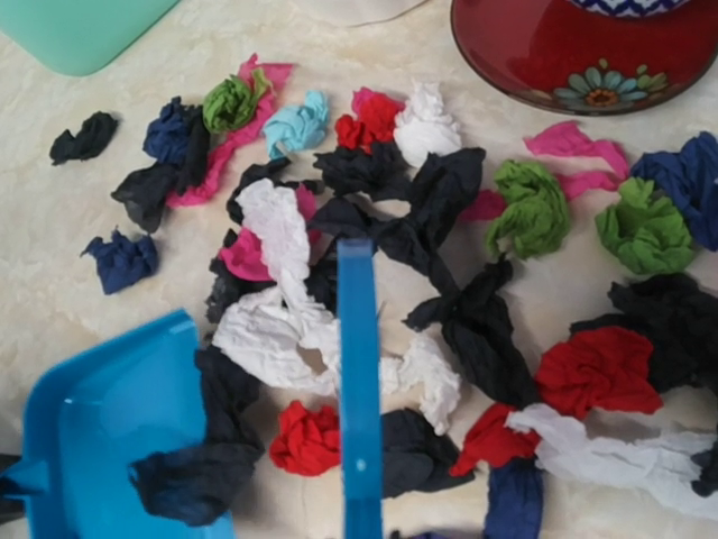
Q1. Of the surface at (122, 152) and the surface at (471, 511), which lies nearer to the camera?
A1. The surface at (471, 511) is closest.

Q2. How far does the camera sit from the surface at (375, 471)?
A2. Approximately 102mm.

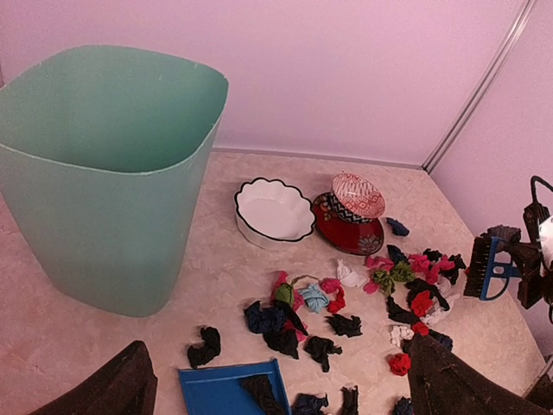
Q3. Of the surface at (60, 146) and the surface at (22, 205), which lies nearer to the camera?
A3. The surface at (22, 205) is closest.

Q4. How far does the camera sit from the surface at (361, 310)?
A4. Approximately 466mm.

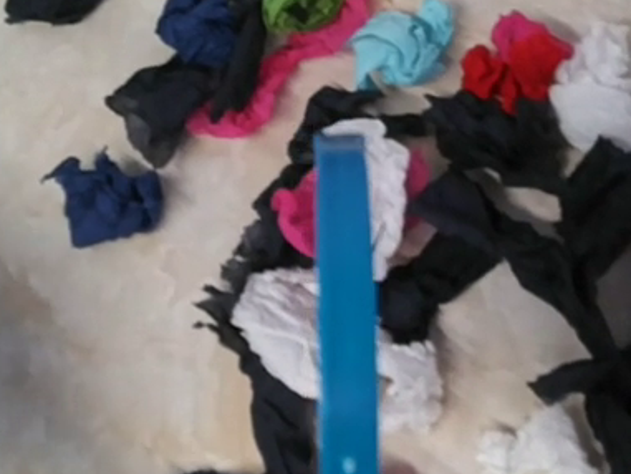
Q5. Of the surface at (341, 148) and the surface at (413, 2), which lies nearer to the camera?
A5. The surface at (341, 148) is closest.

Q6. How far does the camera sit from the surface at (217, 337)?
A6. Approximately 322mm.

